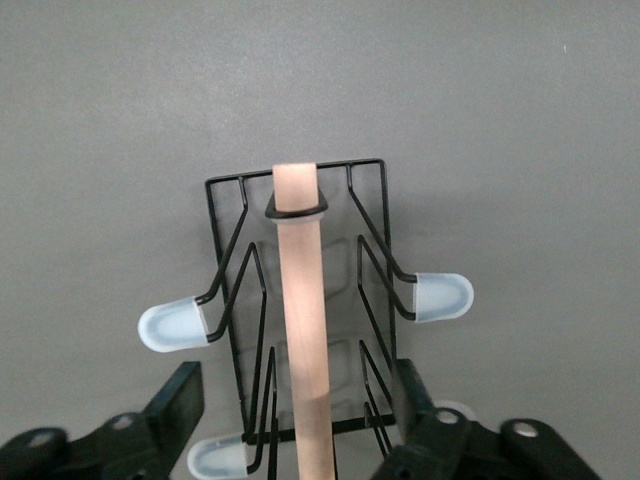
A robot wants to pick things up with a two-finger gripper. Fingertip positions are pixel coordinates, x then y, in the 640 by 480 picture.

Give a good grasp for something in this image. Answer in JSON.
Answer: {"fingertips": [[346, 181], [401, 267]]}

